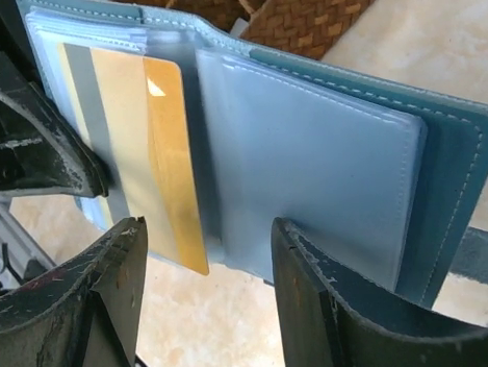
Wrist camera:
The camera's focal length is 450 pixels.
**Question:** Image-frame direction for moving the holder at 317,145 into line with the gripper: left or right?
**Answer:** Left

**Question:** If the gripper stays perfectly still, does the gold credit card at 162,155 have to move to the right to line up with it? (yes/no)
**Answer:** Yes

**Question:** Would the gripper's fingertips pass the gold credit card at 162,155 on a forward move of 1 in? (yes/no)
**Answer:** Yes

